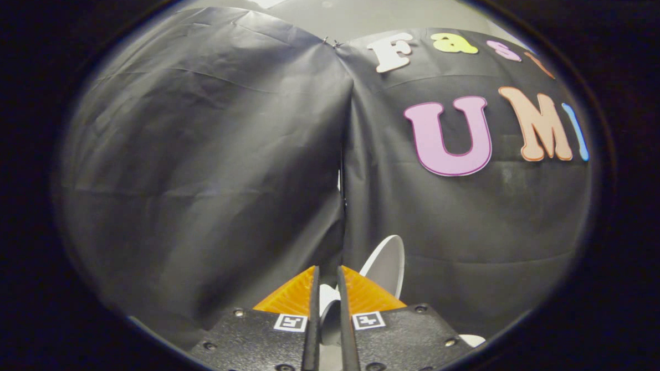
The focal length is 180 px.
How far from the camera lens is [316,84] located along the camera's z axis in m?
0.58

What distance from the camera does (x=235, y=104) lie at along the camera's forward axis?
36.5cm

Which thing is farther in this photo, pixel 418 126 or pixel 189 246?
pixel 418 126

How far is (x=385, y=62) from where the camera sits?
702 mm

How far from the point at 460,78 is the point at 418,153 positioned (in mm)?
493

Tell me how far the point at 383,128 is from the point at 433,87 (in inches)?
12.91

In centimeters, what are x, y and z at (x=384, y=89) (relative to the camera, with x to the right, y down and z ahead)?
(25.3, -51.0, 68.7)

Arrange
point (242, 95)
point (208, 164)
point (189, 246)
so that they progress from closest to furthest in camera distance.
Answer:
point (189, 246) → point (208, 164) → point (242, 95)

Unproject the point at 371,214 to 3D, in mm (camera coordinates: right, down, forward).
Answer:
(132, 104, 552)

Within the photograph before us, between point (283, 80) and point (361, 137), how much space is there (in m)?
0.37

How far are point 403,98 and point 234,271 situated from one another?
869mm

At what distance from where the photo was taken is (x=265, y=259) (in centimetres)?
33.9

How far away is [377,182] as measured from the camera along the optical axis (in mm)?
583

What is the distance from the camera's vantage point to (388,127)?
0.64 m

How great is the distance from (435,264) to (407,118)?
0.61m

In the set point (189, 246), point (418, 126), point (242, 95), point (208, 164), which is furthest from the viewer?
point (418, 126)

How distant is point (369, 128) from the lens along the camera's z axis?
2.134ft

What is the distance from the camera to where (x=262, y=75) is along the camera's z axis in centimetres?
43.5

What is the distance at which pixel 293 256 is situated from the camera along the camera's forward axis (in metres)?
0.38

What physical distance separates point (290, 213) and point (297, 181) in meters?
0.09

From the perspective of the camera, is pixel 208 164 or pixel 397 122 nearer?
pixel 208 164

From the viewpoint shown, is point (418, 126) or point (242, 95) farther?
point (418, 126)

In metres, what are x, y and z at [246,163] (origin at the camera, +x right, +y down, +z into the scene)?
(-0.182, -0.056, 0.356)
